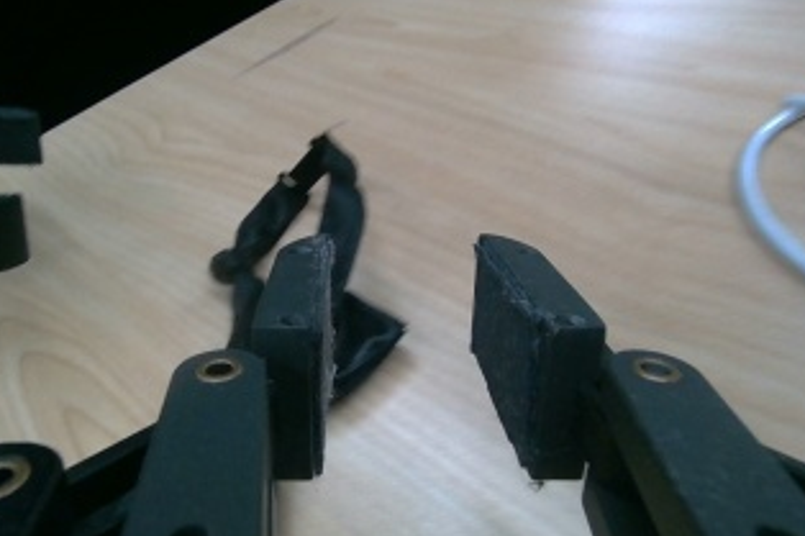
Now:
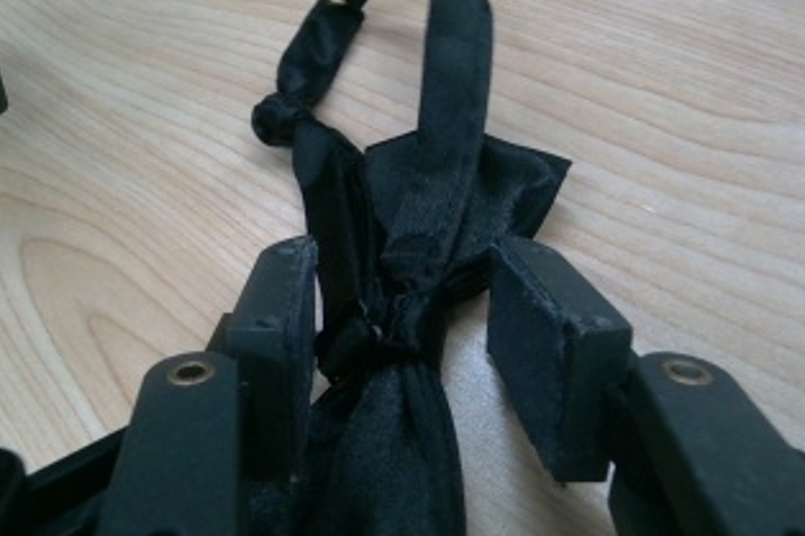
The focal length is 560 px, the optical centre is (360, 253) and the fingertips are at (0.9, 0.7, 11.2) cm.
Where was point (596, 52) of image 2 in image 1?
[442, 229]
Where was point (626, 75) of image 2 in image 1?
[460, 248]
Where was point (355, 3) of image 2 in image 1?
[303, 187]
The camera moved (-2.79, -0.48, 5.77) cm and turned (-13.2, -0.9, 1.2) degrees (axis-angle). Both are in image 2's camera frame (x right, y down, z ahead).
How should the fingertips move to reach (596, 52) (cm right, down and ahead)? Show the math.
In image 1: (442, 229)
Lens distortion: small
With the camera's turn undone = (442, 229) rotated by (13.2, 0.9, -1.2) degrees = (452, 94)
Parallax in x = 452 - 596 = -144 px
Pixels from centre = 452 - 360 = 92 px
Depth = (focal length * move right - pixels from centre * move ahead) / parallax = (560 * (-2.79) - 92 * 5.77) / (-144) = (-1562.4 - 530.84) / (-144) = -2093.24 / (-144) = 14.5 cm
Right of the camera = (x - centre x) * depth / focal length = (596 - 360) * 14.5 / 560 = 6.1 cm
Down from the camera = (y - centre y) * depth / focal length = (52 - 253) * 14.5 / 560 = -5.2 cm
Offset = (right, down, depth) - fingertips = (6.1, -5.2, 14.5) - (0.9, 0.7, 11.2) = (5.2, -5.9, 3.3) cm
If I closed now, would that point be between the fingertips? no
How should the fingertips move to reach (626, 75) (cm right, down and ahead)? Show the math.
In image 1: (460, 248)
Lens distortion: small
With the camera's turn undone = (460, 248) rotated by (13.2, 0.9, -1.2) degrees = (471, 114)
Parallax in x = 471 - 626 = -155 px
Pixels from centre = 471 - 360 = 111 px
Depth = (focal length * move right - pixels from centre * move ahead) / parallax = (560 * (-2.79) - 111 * 5.77) / (-155) = (-1562.4 - 640.47) / (-155) = -2202.87 / (-155) = 14.2 cm
Right of the camera = (x - centre x) * depth / focal length = (626 - 360) * 14.2 / 560 = 6.7 cm
Down from the camera = (y - centre y) * depth / focal length = (75 - 253) * 14.2 / 560 = -4.5 cm
Offset = (right, down, depth) - fingertips = (6.7, -4.5, 14.2) - (0.9, 0.7, 11.2) = (5.8, -5.2, 3.0) cm
If I closed now, would that point be between the fingertips? no
